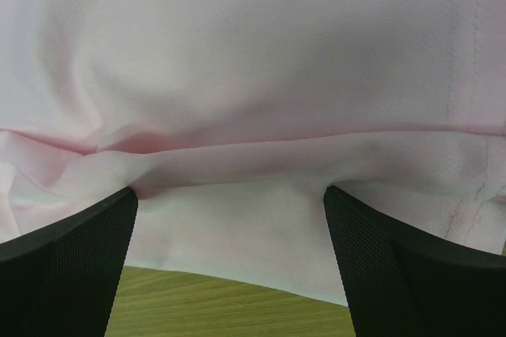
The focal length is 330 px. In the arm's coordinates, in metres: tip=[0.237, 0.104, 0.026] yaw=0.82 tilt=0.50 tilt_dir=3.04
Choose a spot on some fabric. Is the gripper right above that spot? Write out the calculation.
Fabric: pixel (225, 83)
Going straight down, the gripper lands at: (235, 185)
Offset right in the image ≈ -0.004 m
Offset up in the image ≈ 0.048 m
Image right, in the arm's axes = (cos(yaw), sin(yaw)) = (cos(0.82), sin(0.82)) = (0.682, 0.731)
Image up, in the arm's axes = (-sin(yaw), cos(yaw)) = (-0.731, 0.682)
Move = offset right × image right + offset up × image up = -0.004 × (0.682, 0.731) + 0.048 × (-0.731, 0.682) = (-0.038, 0.030) m
New position = tip + move = (0.237, 0.104) + (-0.038, 0.030) = (0.199, 0.134) m
Distance to move = √((-0.038)² + 0.030²) = 0.048 m
Lined up (within 0.02 m)? 0.048 ≥ 0.02, so no
